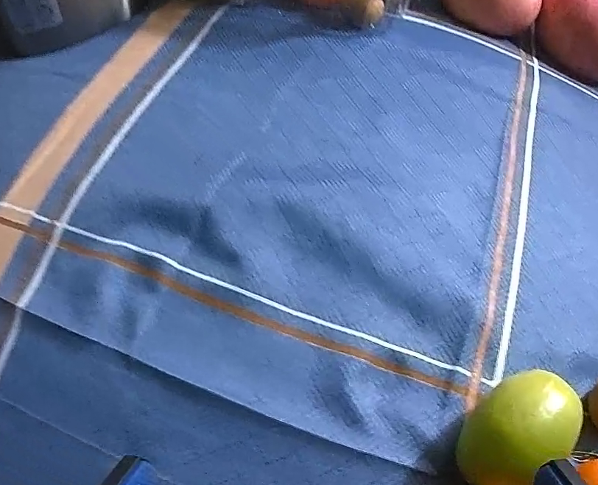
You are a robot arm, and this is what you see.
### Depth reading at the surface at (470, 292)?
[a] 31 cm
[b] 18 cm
b

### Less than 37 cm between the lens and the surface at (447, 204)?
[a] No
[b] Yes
b

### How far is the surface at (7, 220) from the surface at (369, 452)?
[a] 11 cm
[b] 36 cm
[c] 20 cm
c

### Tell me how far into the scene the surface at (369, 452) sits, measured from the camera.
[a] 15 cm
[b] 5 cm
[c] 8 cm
a

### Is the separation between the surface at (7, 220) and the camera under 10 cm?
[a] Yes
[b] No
b

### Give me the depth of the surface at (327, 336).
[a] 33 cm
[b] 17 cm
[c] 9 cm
b

